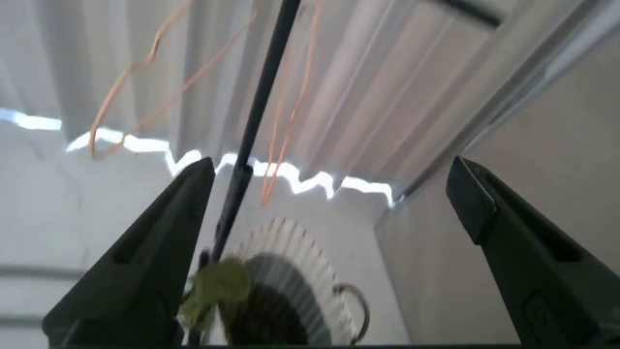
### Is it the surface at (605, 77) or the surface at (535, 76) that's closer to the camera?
surface at (605, 77)

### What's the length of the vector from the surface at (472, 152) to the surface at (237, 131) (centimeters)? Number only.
97.7

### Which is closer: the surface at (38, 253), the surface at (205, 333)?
surface at (205, 333)

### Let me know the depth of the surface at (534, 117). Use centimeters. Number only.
104.9

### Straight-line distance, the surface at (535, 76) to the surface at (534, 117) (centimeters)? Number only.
20.7

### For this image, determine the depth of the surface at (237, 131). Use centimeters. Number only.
136.5

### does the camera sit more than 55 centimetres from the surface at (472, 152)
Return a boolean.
True

